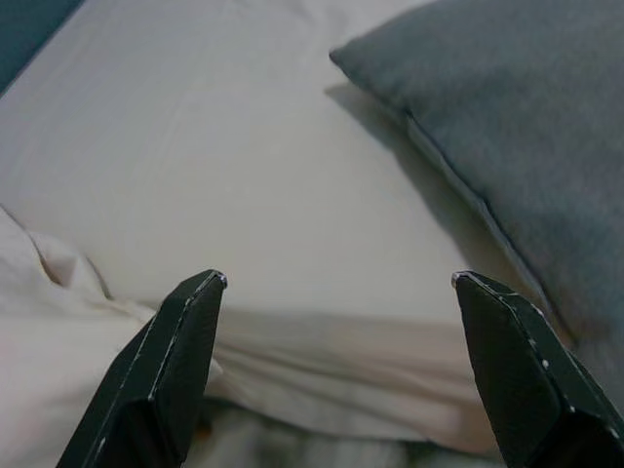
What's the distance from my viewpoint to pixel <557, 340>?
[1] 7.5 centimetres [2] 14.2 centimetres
[1]
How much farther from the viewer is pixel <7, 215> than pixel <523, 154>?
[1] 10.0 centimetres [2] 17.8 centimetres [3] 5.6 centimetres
[2]
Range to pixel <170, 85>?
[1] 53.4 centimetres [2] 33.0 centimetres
[1]
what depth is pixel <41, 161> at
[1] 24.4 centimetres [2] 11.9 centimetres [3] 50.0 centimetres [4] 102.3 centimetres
[3]
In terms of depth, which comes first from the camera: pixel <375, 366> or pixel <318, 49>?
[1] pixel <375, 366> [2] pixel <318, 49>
[1]
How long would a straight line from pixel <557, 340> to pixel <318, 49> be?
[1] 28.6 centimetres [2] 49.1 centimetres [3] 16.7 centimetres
[2]
